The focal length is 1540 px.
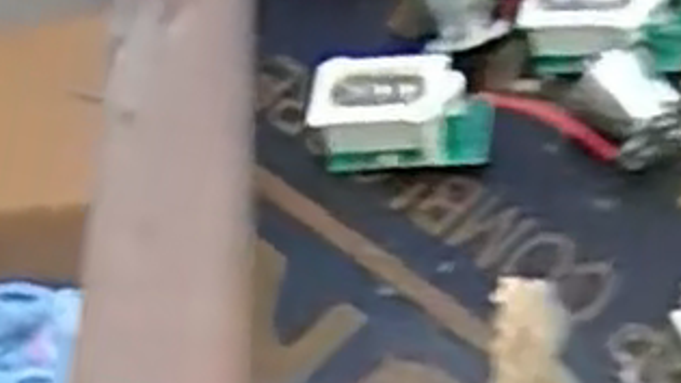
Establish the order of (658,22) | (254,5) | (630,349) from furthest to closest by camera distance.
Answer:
(254,5), (658,22), (630,349)

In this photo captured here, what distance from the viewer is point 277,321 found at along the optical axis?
11.88 inches

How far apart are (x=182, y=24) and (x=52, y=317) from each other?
0.737 metres

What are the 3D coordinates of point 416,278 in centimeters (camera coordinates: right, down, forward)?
(1.5, 1.7, 30.5)

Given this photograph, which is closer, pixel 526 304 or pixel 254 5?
pixel 526 304

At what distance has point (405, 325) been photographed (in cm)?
29.8

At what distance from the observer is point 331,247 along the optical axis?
1.023 ft

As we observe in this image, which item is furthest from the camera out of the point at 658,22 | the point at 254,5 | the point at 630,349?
the point at 254,5

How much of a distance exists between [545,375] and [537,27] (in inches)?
3.19

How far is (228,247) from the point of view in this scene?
307 mm

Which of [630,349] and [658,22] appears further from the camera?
[658,22]

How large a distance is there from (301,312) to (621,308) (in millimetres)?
62

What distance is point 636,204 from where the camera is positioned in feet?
1.036

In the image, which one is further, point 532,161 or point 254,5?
point 254,5

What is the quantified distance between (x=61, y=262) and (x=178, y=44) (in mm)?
736

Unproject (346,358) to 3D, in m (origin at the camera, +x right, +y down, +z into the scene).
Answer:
(0.001, 0.031, 0.294)

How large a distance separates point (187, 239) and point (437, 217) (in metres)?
0.051

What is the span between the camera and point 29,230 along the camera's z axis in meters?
1.047

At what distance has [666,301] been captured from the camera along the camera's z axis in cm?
29.7

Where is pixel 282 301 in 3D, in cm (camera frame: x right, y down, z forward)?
(-1.1, 2.1, 30.4)

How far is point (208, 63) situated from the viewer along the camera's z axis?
1.118 ft

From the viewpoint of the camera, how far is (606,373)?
29.0 cm

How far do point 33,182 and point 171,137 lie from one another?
938mm
